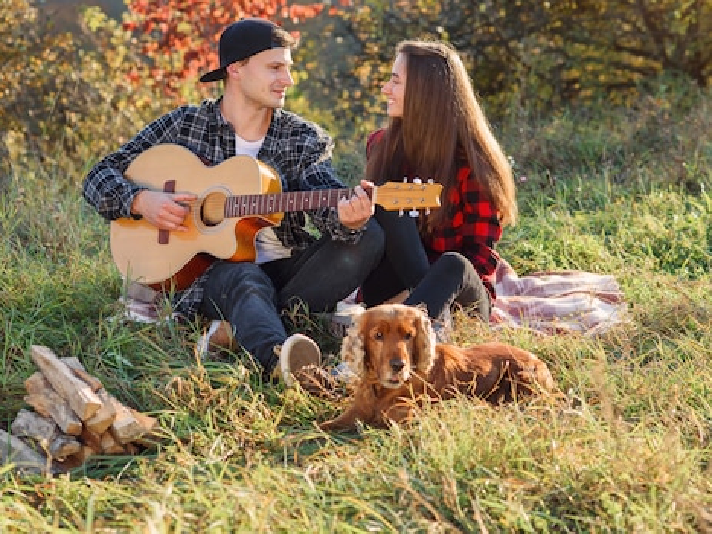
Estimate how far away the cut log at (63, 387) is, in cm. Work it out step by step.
Edge pixels: (32, 345), (94, 415)
Physical size ≈ 27.4 cm
Apparent size = √((94 - 32)² + (415 - 345)²) = 94 px
Focal length ≈ 1160 px
Depth = focal length × physical size / apparent size = 1160 × 27.4 / 94 = 338.1 cm
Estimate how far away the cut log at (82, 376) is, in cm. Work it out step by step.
Edge pixels: (63, 356), (98, 392)
Physical size ≈ 15.2 cm
Apparent size = √((98 - 63)² + (392 - 356)²) = 50 px
Depth = focal length × physical size / apparent size = 1160 × 15.2 / 50 = 352.6 cm
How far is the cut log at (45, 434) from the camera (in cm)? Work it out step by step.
Edge pixels: (15, 417), (77, 454)
Physical size ≈ 20.6 cm
Apparent size = √((77 - 15)² + (454 - 417)²) = 72 px
Depth = focal length × physical size / apparent size = 1160 × 20.6 / 72 = 331.9 cm
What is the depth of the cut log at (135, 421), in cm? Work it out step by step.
Edge pixels: (110, 398), (156, 423)
Physical size ≈ 15.2 cm
Apparent size = √((156 - 110)² + (423 - 398)²) = 52 px
Depth = focal length × physical size / apparent size = 1160 × 15.2 / 52 = 339.1 cm
